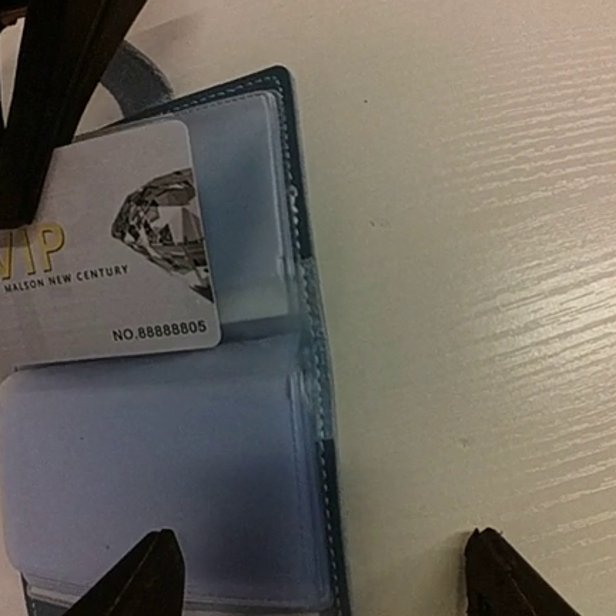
Q: Spatially speaking, is the card holder at <207, 445> on the right-hand side of the gripper? Reply YES or NO.
A: NO
Q: Compared with the card holder at <207, 445>, is the white credit card on the right or the left in the picture?
A: left
Q: If the robot picked up the white credit card, which way would it have to carry it in the image to reach the card holder at <207, 445>, down or up?
A: down
